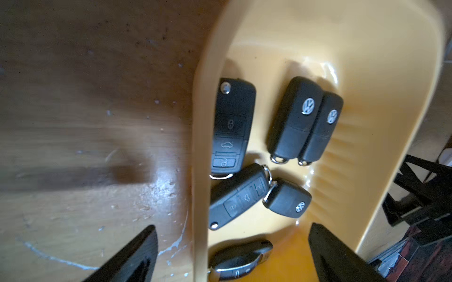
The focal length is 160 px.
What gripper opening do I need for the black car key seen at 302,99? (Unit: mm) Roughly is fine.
33 mm
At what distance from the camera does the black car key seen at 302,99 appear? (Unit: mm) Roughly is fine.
126 mm
